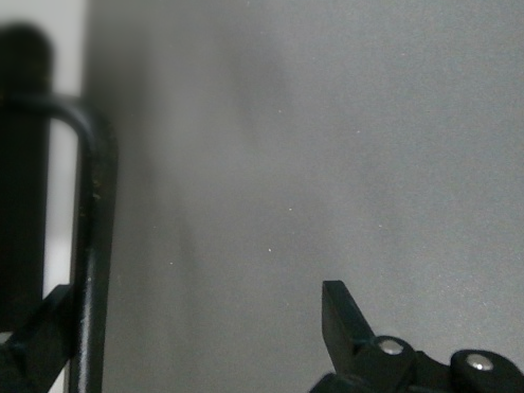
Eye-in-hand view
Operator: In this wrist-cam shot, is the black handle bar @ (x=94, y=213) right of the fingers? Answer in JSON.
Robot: {"answer": false}
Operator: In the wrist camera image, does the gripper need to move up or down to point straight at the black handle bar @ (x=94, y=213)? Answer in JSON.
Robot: {"answer": "up"}
